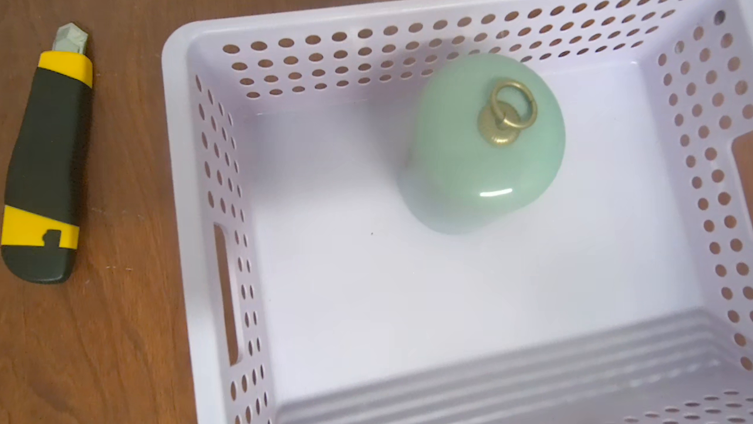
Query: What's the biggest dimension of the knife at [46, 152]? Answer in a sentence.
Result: The real-world length of the knife at [46, 152] comes to approximately 0.161 meters.
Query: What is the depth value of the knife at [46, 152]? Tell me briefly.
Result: The depth of the knife at [46, 152] is 0.248 meters.
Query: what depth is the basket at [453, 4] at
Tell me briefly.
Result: The depth at the basket at [453, 4] is 0.218 meters.
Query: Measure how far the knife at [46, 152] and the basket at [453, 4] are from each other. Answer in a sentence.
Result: The 3D distance between the knife at [46, 152] and the basket at [453, 4] comes to 0.264 meters.
